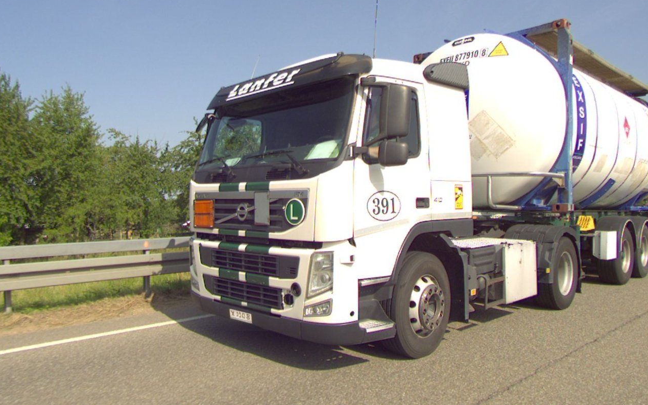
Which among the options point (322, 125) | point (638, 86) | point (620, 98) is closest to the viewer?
point (322, 125)

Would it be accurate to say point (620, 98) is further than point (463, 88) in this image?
Yes

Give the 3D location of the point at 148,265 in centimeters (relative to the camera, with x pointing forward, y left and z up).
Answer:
(710, 255, -88)

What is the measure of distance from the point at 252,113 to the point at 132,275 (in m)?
2.93

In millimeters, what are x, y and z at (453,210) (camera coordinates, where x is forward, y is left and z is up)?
(5360, -1282, -75)

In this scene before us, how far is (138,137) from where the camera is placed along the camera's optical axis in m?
36.3

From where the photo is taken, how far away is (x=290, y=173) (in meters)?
5.03

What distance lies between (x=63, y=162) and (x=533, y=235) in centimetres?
3190

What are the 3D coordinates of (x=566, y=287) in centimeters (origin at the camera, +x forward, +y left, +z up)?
(745, -324, -111)

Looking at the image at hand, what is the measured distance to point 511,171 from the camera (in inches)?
295

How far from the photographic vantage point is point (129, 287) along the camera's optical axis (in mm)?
17291

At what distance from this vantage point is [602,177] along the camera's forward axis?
9529 mm

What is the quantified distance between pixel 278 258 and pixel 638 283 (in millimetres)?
7650

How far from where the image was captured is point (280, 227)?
511cm

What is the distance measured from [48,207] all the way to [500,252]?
32.5 metres

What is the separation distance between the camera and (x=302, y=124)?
21.4 feet

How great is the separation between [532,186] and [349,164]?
14.2 ft

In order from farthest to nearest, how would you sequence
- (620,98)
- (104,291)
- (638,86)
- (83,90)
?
1. (83,90)
2. (104,291)
3. (638,86)
4. (620,98)

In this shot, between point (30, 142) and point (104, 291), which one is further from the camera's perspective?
point (30, 142)

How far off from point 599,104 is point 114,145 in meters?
37.1

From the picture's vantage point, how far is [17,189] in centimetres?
3030

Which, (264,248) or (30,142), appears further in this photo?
(30,142)

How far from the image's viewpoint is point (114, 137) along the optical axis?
39.3 m
